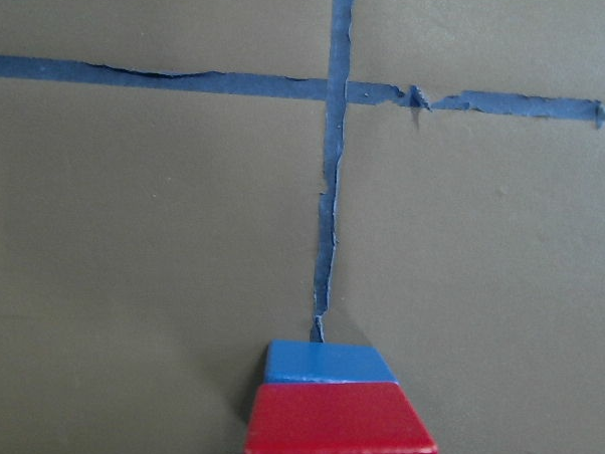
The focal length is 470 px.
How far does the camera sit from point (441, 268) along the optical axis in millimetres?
221

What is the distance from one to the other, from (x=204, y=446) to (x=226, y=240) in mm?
97

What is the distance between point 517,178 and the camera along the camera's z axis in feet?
0.726

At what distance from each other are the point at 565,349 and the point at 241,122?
0.188 metres

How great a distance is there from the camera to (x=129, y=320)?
216 mm

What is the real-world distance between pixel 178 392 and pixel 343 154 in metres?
0.135

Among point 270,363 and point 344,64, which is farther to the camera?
point 344,64

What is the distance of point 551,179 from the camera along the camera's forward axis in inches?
8.73

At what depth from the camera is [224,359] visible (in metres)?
0.218

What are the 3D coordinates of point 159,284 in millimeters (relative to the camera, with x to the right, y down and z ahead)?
(-66, 27, 216)

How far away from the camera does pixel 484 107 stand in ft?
0.722

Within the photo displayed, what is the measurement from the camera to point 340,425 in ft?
0.440

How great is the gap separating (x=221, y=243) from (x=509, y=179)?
0.454 ft

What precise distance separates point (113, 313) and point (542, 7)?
0.247 metres

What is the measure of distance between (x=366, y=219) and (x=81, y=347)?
0.144 m

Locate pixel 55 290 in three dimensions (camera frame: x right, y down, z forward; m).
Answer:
(-0.113, 0.029, 0.214)

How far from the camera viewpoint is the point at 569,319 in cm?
22.3

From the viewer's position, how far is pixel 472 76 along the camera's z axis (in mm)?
219

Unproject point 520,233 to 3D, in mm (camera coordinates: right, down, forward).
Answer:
(103, 3, 222)

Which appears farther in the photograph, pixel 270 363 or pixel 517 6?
pixel 517 6
